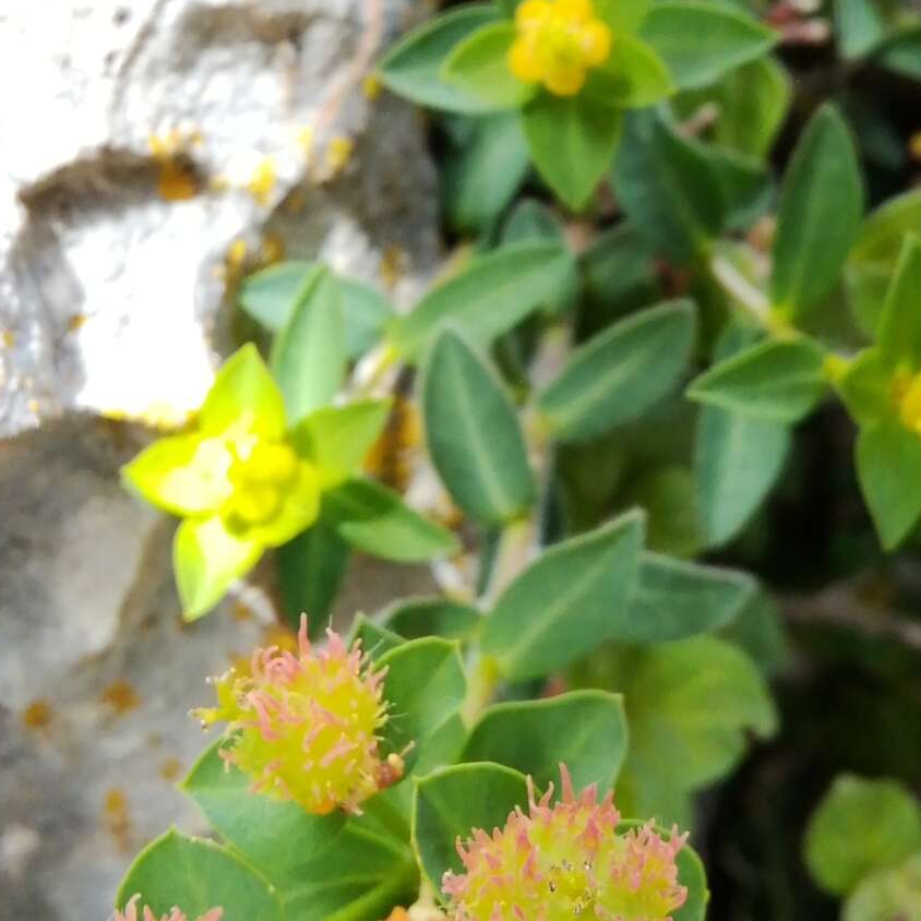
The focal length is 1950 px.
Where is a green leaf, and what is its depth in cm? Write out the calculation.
Location: (815, 214)
Endpoints: (796, 314), (834, 106)
Size in the image = √((834 − 796)² + (314 − 106)²) = 211 px
Physical size ≈ 1.3 cm
Distance = focal length × physical size ÷ size in the image = 1950 × 1.3 ÷ 211 = 12.0 cm
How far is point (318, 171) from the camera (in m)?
0.12
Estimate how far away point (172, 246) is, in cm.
11.4
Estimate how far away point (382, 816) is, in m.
0.10
